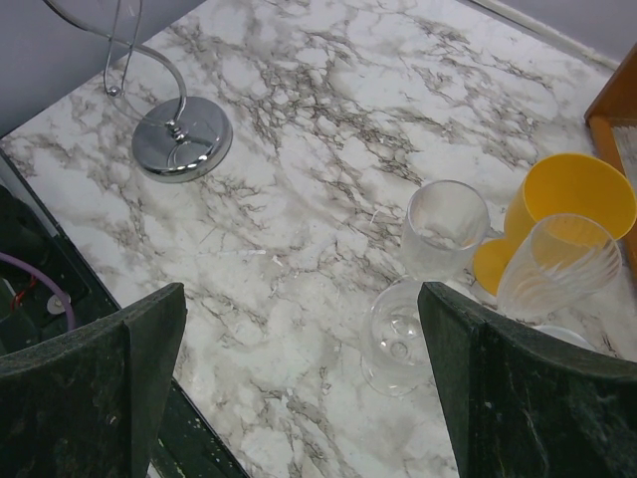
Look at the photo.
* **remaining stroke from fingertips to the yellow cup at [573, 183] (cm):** 15.9
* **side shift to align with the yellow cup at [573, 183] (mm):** right: 221
